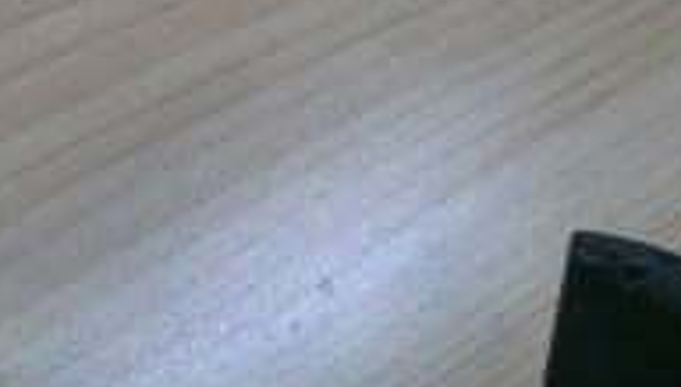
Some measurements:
30cm: is pixel (47, 58) farther than that from the camera?
Answer:
no
10cm: is pixel (679, 236) farther than that from the camera?
Answer:
yes
7.8cm: is pixel (125, 58) farther than that from the camera?
Answer:
yes
8cm: is pixel (289, 189) farther than that from the camera?
Answer:
yes
30cm: is pixel (147, 339) farther than that from the camera?
Answer:
no
20cm: is pixel (296, 292) farther than that from the camera?
Answer:
no
